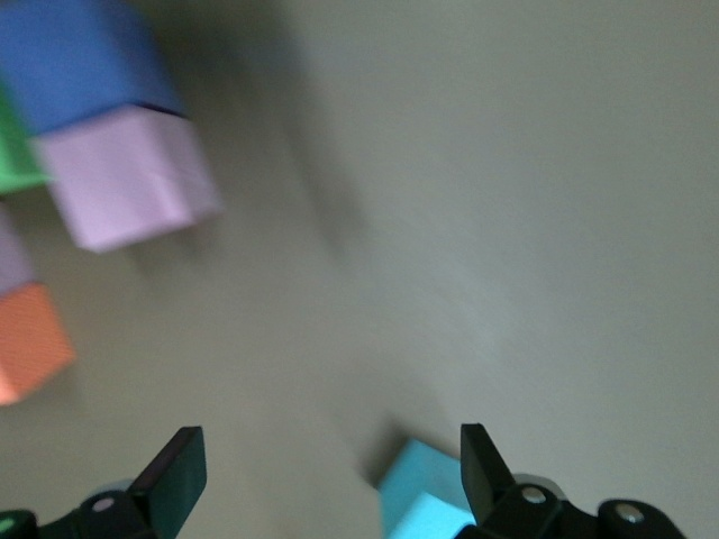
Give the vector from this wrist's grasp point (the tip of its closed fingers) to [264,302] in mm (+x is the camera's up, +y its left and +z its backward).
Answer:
(37, 59, -147)

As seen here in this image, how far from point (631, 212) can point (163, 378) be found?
14.26 inches

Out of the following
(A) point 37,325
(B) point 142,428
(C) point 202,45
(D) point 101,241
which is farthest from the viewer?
(B) point 142,428

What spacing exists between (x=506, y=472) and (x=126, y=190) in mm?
218

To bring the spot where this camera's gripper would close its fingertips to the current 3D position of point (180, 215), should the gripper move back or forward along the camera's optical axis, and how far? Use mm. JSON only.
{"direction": "forward", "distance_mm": 67}

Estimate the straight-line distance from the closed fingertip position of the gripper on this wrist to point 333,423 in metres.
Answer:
0.186

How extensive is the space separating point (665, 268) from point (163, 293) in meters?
0.365

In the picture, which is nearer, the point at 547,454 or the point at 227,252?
the point at 227,252

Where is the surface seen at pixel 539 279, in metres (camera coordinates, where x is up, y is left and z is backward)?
(-0.006, -0.129, -0.315)

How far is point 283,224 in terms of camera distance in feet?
0.971

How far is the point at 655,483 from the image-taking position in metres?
0.368

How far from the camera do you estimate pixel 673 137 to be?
0.963 feet

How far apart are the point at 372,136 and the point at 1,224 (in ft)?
0.832

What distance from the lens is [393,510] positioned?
323 millimetres

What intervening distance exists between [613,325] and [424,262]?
0.156m

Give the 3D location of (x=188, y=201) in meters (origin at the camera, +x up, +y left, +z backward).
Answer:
(0.038, 0.096, -0.239)

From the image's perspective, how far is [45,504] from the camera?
350mm

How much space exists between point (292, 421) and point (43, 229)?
22.3cm

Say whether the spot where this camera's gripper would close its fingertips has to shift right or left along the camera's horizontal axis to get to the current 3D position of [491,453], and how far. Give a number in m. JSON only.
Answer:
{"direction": "right", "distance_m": 0.048}

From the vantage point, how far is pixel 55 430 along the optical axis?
332 mm

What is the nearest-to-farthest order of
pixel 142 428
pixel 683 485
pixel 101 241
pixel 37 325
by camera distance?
pixel 101 241, pixel 37 325, pixel 142 428, pixel 683 485

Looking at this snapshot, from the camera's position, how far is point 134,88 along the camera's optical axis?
0.706 ft

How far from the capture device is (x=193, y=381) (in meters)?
0.326

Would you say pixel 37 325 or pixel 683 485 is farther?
pixel 683 485

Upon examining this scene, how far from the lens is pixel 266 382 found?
1.076ft

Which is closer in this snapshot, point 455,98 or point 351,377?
point 455,98

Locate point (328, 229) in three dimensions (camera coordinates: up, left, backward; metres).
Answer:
(0.029, 0.023, -0.298)
